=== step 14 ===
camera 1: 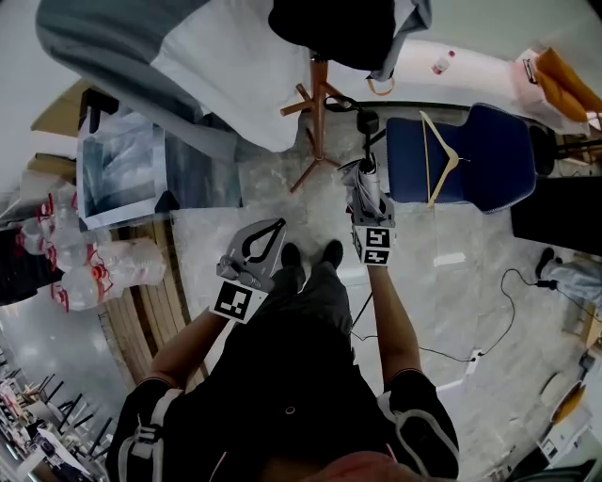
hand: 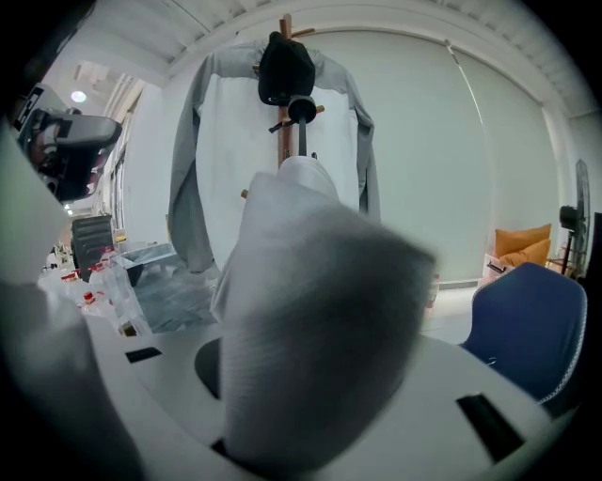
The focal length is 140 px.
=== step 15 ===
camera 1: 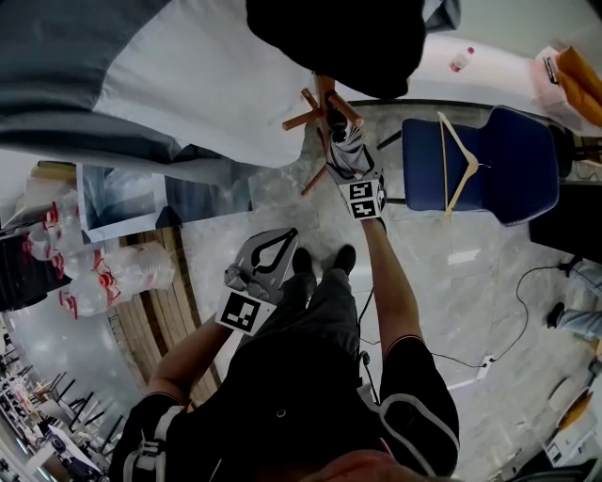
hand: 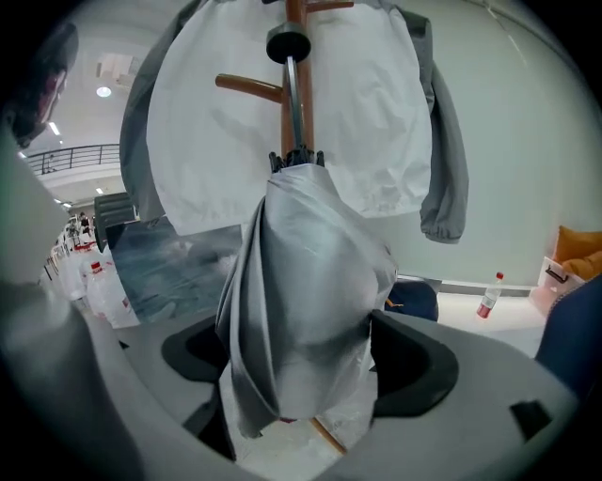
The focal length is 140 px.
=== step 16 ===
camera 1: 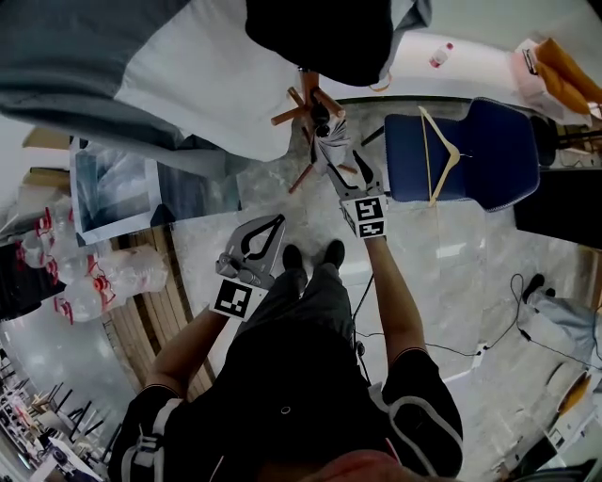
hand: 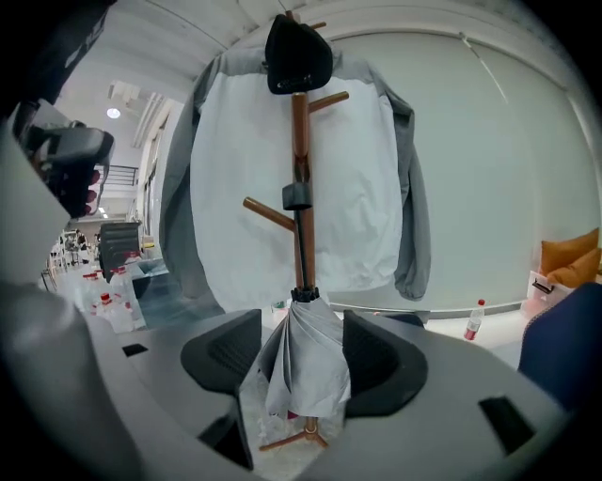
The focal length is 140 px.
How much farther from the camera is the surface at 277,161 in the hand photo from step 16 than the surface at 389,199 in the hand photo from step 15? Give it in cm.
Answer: 8.2cm
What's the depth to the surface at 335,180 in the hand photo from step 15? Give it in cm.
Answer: 19.6cm
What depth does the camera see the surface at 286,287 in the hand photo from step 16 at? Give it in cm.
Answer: 28.7cm
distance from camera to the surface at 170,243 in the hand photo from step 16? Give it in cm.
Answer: 22.0cm
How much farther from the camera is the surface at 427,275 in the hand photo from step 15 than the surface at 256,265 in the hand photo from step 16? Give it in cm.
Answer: 27.1cm
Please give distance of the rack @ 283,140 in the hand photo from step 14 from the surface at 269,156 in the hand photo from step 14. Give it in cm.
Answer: 5.7cm
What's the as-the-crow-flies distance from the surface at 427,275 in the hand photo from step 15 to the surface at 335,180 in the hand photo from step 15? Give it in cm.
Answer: 69.8cm
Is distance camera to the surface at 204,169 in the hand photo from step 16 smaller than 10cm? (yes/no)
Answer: no
